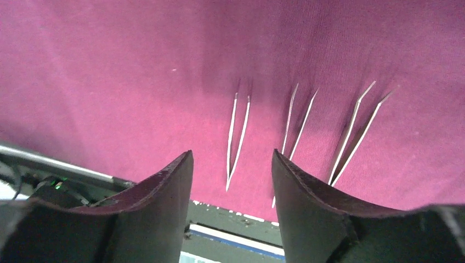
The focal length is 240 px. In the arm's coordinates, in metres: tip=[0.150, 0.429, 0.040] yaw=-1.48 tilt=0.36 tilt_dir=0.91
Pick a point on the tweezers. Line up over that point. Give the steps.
Tweezers: pixel (230, 170)
Where the gripper would land: (242, 133)
Offset right in the picture ≈ -0.009 m
Offset up in the picture ≈ -0.040 m
Picture right, in the arm's axes = (cos(yaw), sin(yaw)) = (cos(-1.48), sin(-1.48)) = (0.091, -0.996)
Picture up, in the arm's axes = (-sin(yaw), cos(yaw)) = (0.996, 0.091)
Move = offset right * picture right + offset up * picture up = -0.009 * (0.091, -0.996) + (-0.040) * (0.996, 0.091) = (-0.041, 0.005) m
New position = tip + move = (0.150, 0.429) + (-0.041, 0.005) = (0.109, 0.434) m
Length of the move = sqrt((-0.041)^2 + 0.005^2) = 0.041 m
Lined up to begin with (within 0.02 m)? 0.041 >= 0.02, so no
